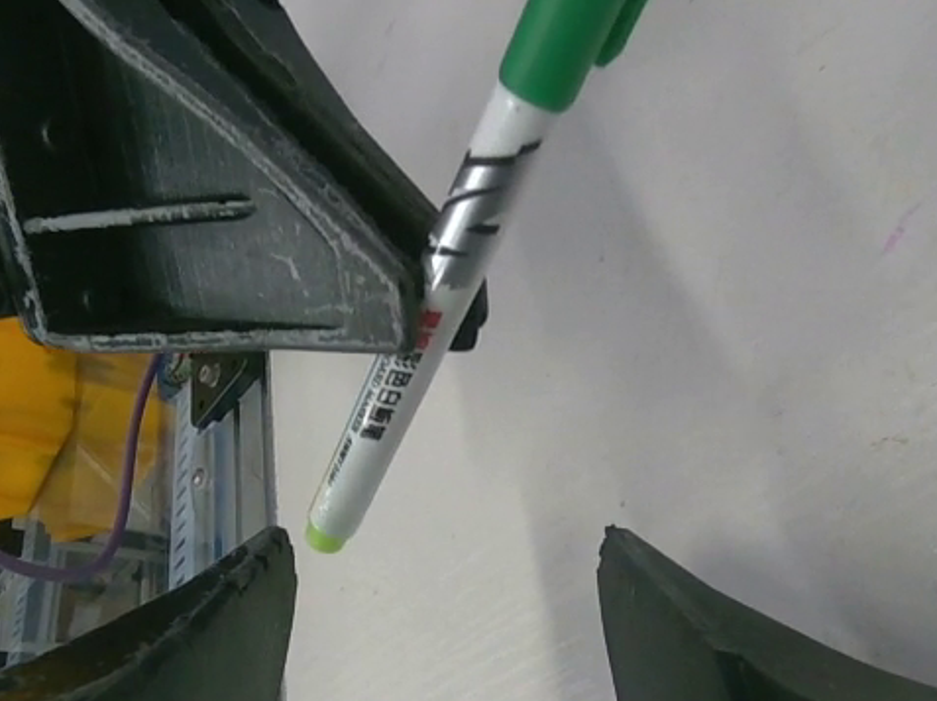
How far forward until the jaws are level with the pen (cm)? Return JSON. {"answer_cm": 1.6}
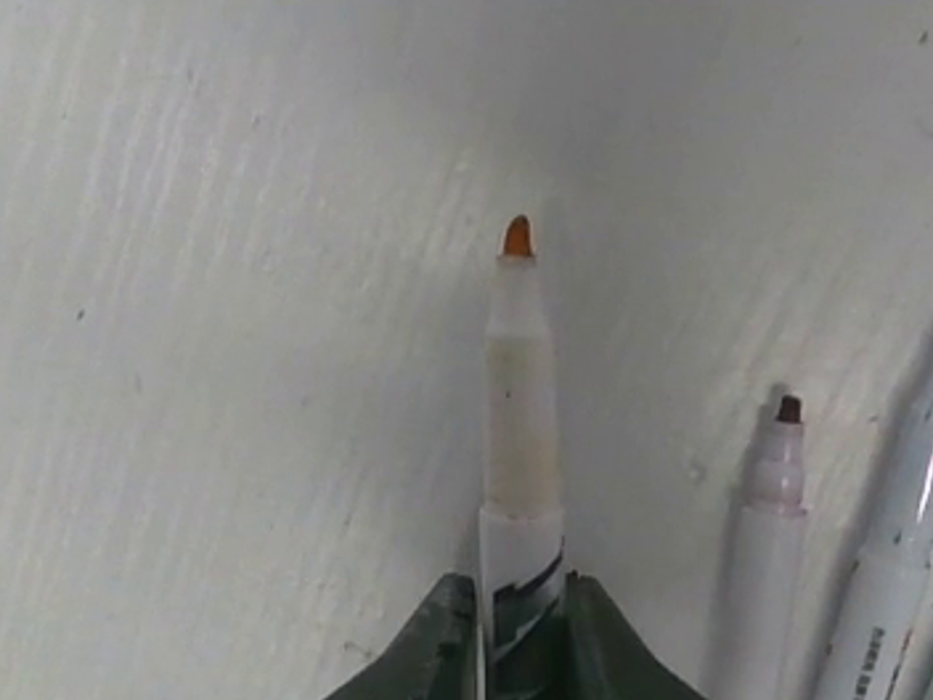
How far forward until the jaws are level with the white-barrelled pen @ (523, 465) (cm)? Return JSON. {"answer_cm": 0.9}
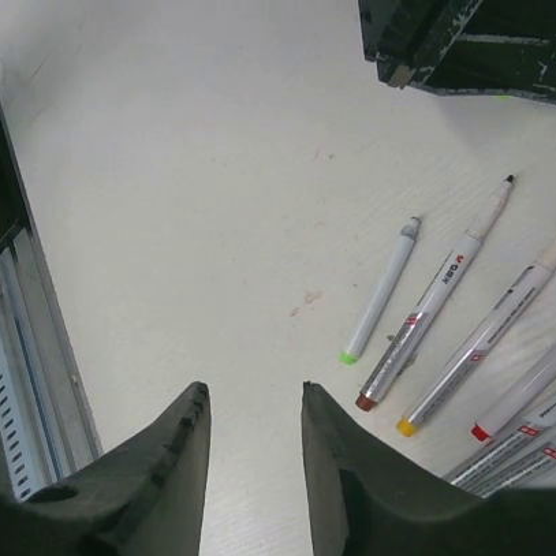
How far forward until the jaws are level with the pen @ (400, 354) (cm)? Return JSON. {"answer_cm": 7.9}
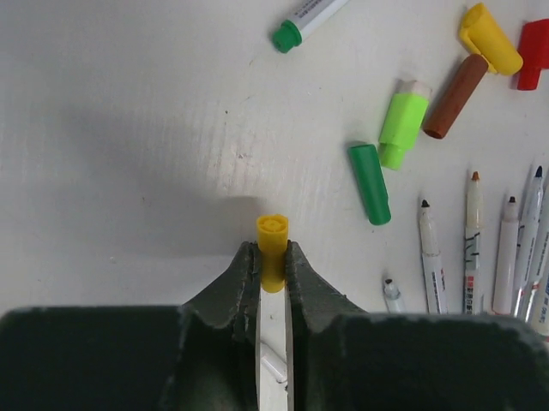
How far forward until the jaws are level with the yellow pen cap @ (483, 36) (cm)? Return JSON. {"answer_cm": 8.5}
